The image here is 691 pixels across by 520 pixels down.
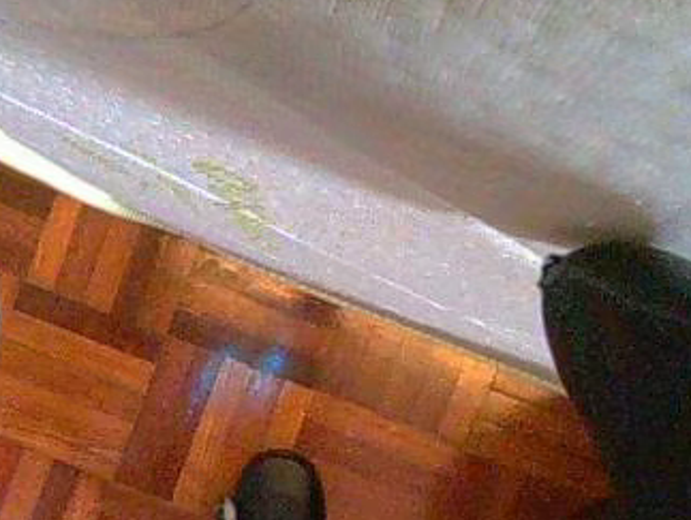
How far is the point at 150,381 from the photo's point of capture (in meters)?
0.676

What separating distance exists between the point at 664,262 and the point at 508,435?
0.611 meters

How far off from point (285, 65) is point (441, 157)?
0.072 feet

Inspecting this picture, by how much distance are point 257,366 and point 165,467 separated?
11.0 cm

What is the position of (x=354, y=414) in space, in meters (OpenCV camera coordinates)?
(0.004, 0.121, 0.676)

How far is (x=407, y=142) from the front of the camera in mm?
97

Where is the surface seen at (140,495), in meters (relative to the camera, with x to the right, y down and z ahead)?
(-0.167, 0.190, 0.673)

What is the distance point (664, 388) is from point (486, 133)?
28 millimetres

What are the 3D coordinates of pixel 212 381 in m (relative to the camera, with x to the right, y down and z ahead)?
(-0.108, 0.098, 0.676)

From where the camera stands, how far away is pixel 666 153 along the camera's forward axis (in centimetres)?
7.4

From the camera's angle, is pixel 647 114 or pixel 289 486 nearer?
pixel 647 114

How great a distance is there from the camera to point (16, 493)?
675mm

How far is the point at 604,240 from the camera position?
108 mm

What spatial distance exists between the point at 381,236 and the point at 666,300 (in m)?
0.090

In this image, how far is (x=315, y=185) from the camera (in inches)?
5.62

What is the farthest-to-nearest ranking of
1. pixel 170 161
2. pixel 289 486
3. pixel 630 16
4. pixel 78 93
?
pixel 289 486, pixel 170 161, pixel 78 93, pixel 630 16

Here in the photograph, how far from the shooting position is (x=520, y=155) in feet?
0.283

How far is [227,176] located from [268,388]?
50.7cm

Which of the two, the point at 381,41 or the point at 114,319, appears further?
the point at 114,319

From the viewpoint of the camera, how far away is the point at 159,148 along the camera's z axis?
200 millimetres

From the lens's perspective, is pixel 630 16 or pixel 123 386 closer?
pixel 630 16

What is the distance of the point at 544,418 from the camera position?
2.225 ft

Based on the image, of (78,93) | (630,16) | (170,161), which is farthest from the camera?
(170,161)
